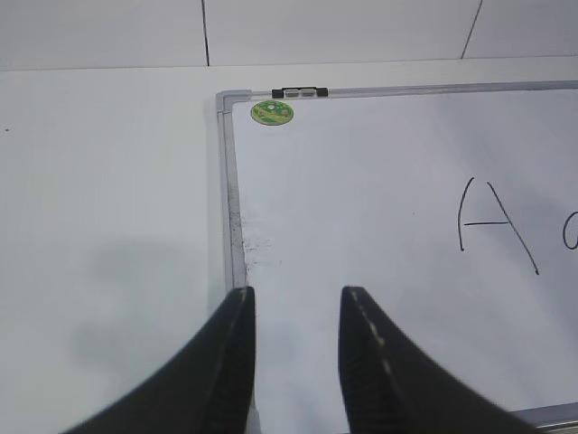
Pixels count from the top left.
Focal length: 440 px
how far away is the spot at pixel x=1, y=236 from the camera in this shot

41.5 cm

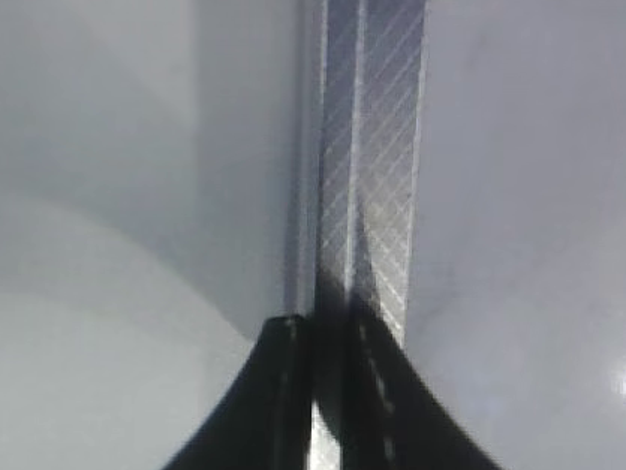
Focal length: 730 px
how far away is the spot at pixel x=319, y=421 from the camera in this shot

13.0 cm

